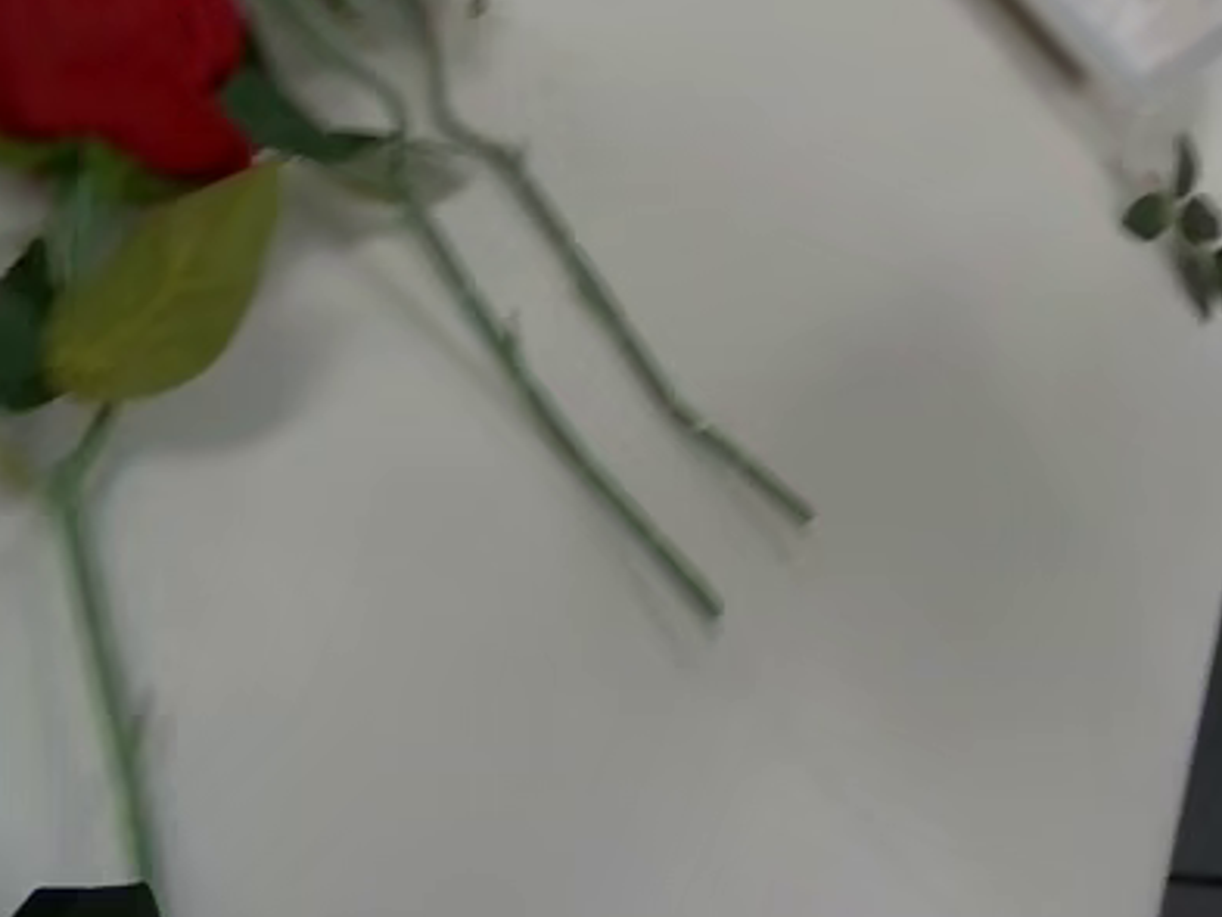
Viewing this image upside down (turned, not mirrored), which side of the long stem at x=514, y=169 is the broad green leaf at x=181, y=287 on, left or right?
right
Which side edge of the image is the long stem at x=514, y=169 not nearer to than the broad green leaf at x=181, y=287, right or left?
left
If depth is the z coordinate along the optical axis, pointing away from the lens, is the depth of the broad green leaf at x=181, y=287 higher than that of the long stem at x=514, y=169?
no
